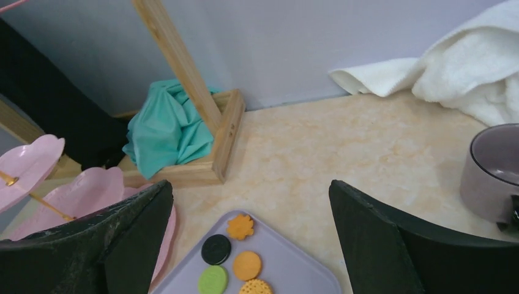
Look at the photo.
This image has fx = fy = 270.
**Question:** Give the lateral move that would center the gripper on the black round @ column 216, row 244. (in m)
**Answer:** 0.06 m to the left.

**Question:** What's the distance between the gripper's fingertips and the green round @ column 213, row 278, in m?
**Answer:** roughly 0.28 m

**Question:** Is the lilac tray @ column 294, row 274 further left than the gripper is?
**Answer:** no

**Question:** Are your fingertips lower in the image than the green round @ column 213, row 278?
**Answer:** No.

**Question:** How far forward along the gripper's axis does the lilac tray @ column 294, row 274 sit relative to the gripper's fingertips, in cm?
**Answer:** 2 cm forward.

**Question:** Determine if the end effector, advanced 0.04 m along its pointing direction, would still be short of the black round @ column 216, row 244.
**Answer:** yes

